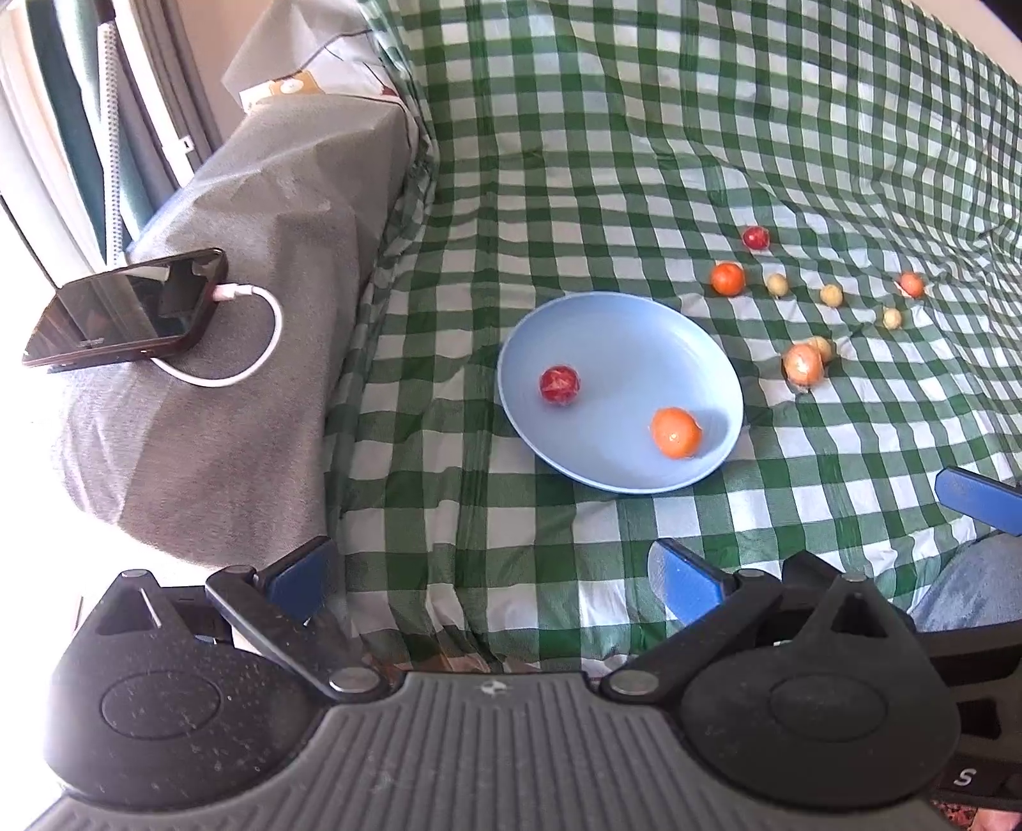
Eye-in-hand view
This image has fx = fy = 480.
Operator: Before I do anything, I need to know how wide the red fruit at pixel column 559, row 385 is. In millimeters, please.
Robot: 31 mm.
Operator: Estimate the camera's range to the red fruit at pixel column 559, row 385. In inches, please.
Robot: 13.9 in.
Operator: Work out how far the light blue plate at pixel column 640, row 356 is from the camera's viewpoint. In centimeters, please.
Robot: 39.6 cm.
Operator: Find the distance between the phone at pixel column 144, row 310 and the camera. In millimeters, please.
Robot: 212 mm.
